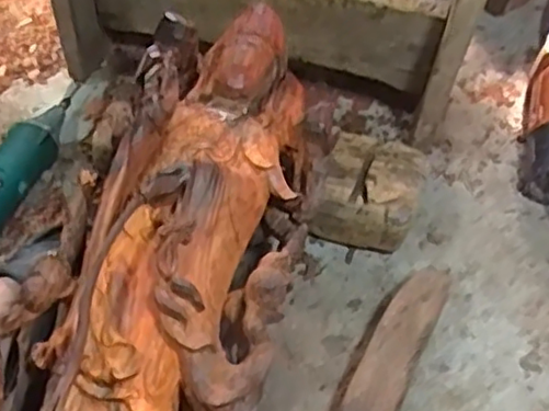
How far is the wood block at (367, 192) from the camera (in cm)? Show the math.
Opposite edges: (381, 141), (351, 248)
Physical size ~ 11.3 cm
Apparent size = sqrt((381 - 351)**2 + (248 - 141)**2) = 111 px
Focal length ~ 700 px
Distance from the camera = focal length * physical size / apparent size = 700 * 11.3 / 111 = 71.3 cm
